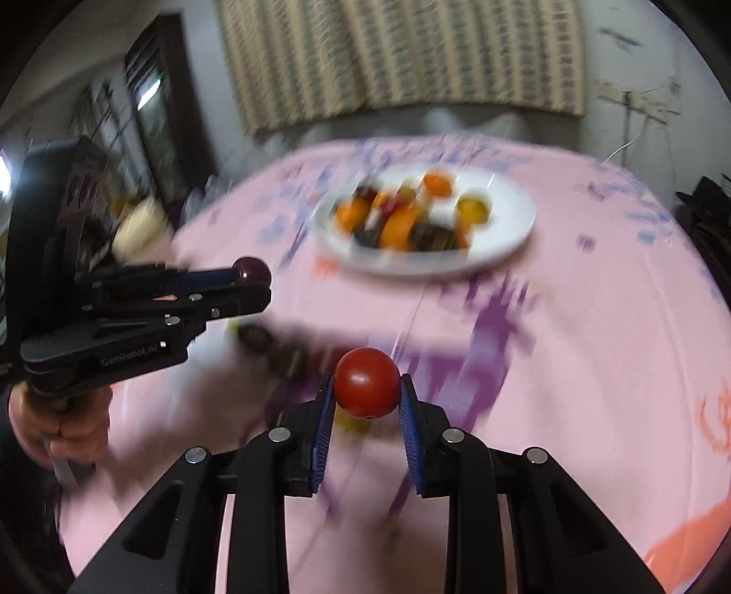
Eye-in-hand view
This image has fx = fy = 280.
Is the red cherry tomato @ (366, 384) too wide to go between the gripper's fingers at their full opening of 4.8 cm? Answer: nope
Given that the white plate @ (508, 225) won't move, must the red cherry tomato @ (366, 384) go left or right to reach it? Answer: right
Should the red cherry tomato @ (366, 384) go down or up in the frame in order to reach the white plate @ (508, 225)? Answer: up
